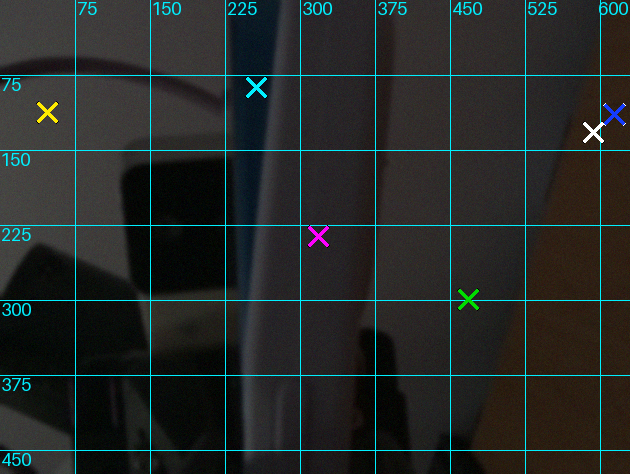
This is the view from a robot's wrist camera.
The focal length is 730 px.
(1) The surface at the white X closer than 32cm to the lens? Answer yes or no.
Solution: no
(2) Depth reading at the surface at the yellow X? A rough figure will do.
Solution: approximately 67cm
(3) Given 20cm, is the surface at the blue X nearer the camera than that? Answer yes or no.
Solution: no
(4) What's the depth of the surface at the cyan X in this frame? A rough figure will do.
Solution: approximately 9cm
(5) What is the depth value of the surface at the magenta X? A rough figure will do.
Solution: approximately 7cm
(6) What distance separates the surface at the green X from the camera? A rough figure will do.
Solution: approximately 72cm
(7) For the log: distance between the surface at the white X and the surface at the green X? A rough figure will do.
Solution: approximately 22cm
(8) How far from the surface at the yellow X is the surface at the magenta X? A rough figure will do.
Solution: approximately 66cm
